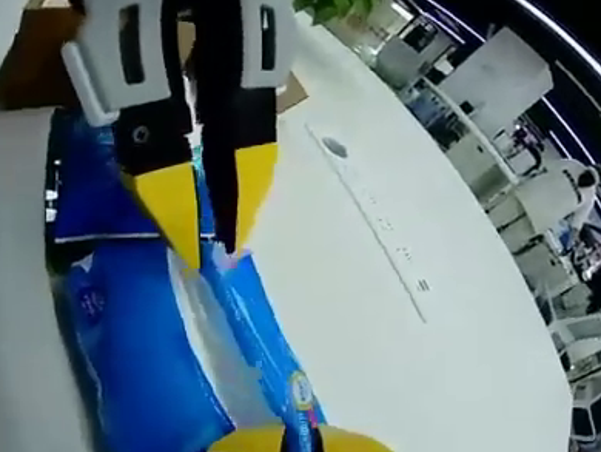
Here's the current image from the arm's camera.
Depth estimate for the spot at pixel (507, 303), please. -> around 523 mm
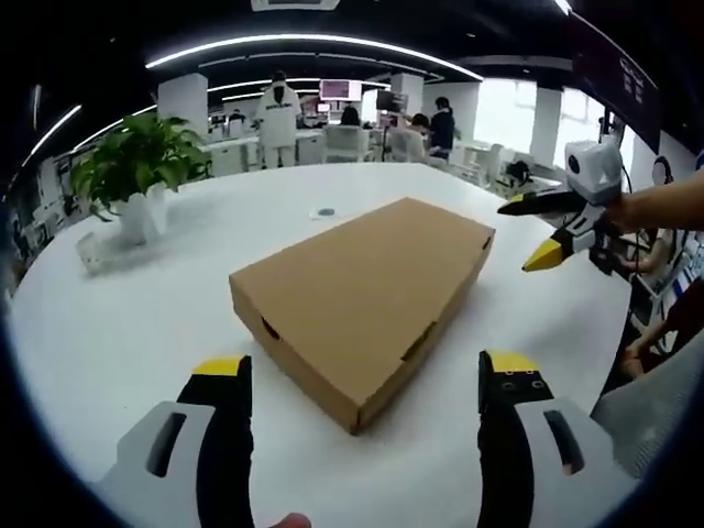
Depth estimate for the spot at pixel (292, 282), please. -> around 180 mm
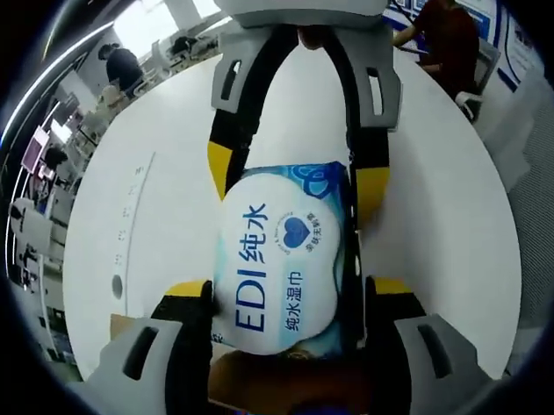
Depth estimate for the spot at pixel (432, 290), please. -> around 112 mm
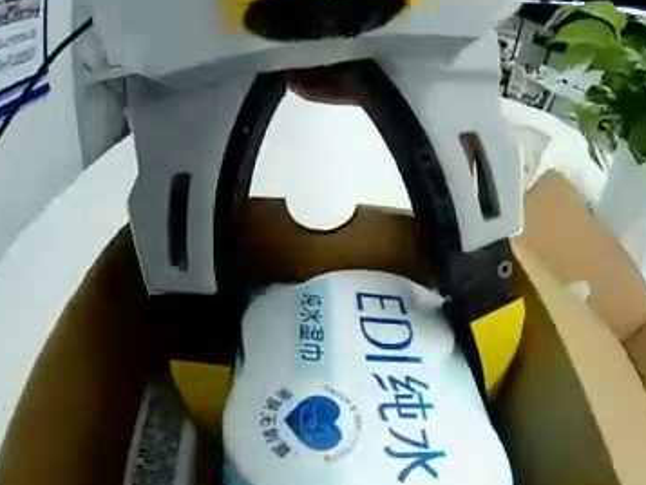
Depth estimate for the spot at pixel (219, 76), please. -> around 79 mm
